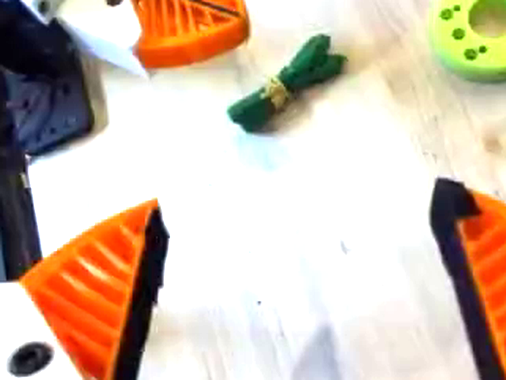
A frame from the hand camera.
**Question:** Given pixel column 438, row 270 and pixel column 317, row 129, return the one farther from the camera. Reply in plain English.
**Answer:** Probably pixel column 317, row 129.

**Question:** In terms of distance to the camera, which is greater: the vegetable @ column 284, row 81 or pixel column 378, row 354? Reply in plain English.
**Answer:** The vegetable @ column 284, row 81 is farther.

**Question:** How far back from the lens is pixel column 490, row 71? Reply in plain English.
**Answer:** It's roughly 42.2 cm from the lens.

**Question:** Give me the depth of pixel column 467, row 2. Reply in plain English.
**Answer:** Estimated at 43.8 cm.

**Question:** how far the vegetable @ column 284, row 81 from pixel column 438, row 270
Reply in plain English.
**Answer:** roughly 18.8 cm

